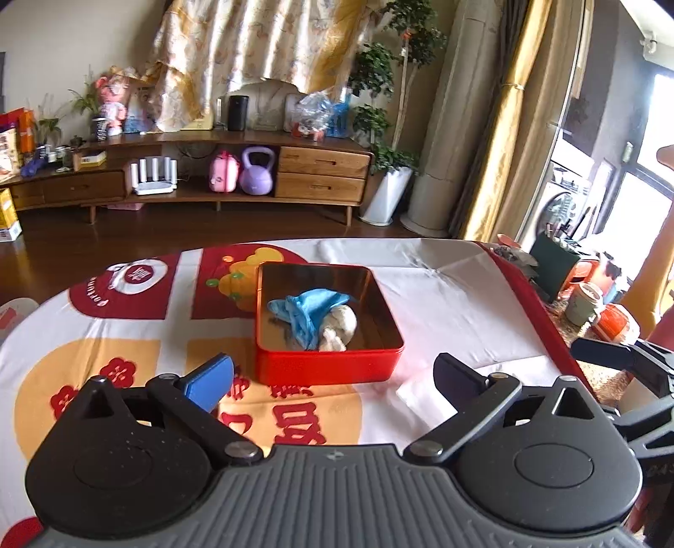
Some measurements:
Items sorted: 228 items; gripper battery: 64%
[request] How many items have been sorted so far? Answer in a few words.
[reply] 228 items
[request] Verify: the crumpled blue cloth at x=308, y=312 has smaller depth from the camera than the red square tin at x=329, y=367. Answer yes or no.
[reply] No.
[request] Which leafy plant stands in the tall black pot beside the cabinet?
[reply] The pot beside the cabinet is white, not black, and holds a tall green leafy plant.
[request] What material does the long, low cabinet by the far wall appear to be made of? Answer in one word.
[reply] Wood
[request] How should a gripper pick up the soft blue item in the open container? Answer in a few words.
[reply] Pinch a raised fold gently
